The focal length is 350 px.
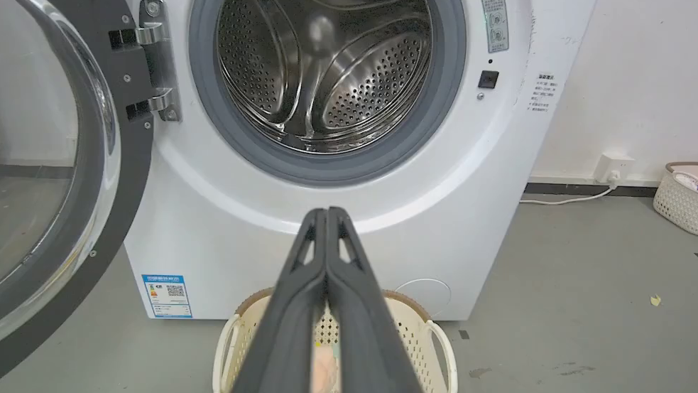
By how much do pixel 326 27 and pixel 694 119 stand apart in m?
1.20

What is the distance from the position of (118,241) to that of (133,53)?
212 mm

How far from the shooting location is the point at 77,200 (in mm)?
314

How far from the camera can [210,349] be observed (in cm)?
60.1

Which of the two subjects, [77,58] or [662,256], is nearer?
[77,58]

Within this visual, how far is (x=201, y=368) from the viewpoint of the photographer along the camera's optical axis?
57.1 cm

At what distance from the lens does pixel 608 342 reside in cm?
69.9

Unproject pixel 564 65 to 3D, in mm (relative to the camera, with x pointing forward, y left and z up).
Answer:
(426, -262, 159)

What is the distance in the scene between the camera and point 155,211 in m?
0.49

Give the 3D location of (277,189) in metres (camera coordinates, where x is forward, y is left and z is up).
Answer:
(0.506, 0.106, 0.009)

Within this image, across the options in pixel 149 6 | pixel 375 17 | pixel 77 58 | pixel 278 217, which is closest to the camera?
pixel 77 58

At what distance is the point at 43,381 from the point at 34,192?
0.43 meters

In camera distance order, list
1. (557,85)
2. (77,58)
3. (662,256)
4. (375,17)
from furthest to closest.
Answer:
(662,256), (375,17), (557,85), (77,58)

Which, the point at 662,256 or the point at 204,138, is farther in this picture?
the point at 662,256

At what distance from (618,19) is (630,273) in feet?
2.18

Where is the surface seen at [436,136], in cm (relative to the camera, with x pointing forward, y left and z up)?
(48.7, -12.0, 8.3)

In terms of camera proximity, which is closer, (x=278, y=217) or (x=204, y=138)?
(x=204, y=138)

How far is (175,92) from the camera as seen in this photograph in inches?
16.54

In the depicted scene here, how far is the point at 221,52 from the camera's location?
44.2 cm

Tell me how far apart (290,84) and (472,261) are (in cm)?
49.4

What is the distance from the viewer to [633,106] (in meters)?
1.05

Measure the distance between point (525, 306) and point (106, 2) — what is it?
0.87 meters

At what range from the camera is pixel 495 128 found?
1.561ft
